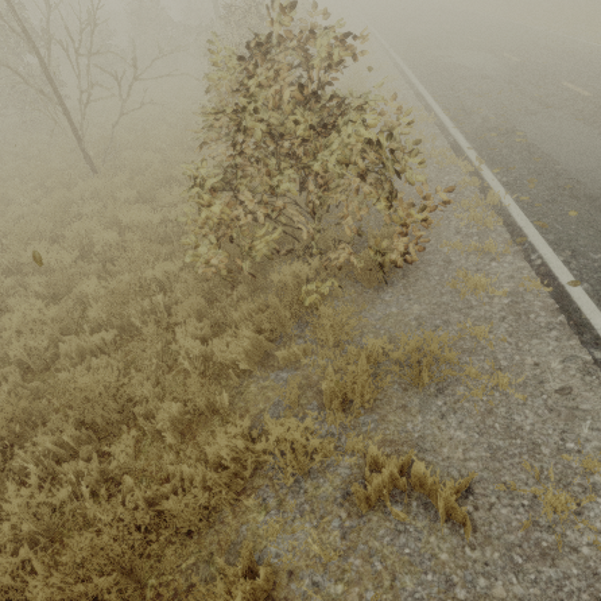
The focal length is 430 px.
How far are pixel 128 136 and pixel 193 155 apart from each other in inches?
119

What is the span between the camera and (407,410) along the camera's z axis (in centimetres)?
429

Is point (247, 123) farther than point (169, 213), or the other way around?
point (169, 213)

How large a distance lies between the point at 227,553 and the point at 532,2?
3222 centimetres

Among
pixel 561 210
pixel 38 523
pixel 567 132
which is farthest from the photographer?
pixel 567 132

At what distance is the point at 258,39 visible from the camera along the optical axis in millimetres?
4760

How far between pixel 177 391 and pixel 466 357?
10.8ft

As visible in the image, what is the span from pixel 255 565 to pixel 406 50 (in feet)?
67.5

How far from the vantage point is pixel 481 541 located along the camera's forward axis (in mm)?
3346

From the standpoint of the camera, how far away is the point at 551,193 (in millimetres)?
6806

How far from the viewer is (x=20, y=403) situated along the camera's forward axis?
177 inches

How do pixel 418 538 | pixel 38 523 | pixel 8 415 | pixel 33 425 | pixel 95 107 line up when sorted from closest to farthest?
1. pixel 418 538
2. pixel 38 523
3. pixel 8 415
4. pixel 33 425
5. pixel 95 107

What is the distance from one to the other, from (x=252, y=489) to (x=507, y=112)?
1034cm

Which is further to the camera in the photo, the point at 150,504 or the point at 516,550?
the point at 150,504

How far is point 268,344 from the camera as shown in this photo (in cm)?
524

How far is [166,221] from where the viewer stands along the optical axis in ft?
26.6

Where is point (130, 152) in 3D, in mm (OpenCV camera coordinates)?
(-4435, -3894, 11089)

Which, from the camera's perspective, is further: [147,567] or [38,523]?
[38,523]

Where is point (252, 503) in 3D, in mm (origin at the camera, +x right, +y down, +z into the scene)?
(-396, 1681, 3806)

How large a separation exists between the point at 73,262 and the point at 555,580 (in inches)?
285

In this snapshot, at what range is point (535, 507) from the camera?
347cm

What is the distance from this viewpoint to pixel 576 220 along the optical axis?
6111mm

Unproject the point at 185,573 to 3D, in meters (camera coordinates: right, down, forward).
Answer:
(-0.90, 2.12, 3.62)
